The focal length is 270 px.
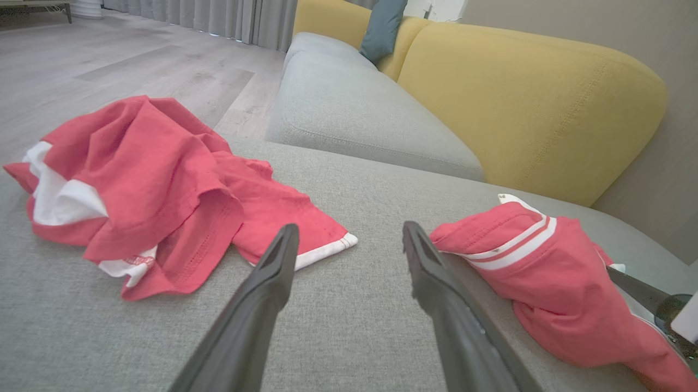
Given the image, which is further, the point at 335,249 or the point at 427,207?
the point at 427,207

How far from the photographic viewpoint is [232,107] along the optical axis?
141.0cm

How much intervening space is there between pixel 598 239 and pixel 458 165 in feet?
1.061

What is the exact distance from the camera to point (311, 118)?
0.589 m

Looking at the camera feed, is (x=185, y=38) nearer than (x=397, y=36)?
No

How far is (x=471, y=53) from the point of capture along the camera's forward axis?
905 millimetres

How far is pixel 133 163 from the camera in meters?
0.182

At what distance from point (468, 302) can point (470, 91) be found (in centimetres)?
97.4

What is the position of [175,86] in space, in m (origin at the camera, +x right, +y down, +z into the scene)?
(-0.953, -0.667, 1.430)

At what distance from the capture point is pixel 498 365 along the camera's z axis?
0.178 feet

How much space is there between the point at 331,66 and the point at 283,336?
3.646ft

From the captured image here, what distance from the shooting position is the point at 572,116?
568 mm

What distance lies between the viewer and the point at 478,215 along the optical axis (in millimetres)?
226

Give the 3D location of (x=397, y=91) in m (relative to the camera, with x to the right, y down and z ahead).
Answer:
(0.193, -0.466, 1.062)

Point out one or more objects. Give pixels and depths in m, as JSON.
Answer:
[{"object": "garment", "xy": [546, 272], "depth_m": 0.190}]

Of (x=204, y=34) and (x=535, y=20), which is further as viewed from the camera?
(x=204, y=34)

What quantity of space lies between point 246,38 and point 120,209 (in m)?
3.637

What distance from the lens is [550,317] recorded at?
0.190 meters
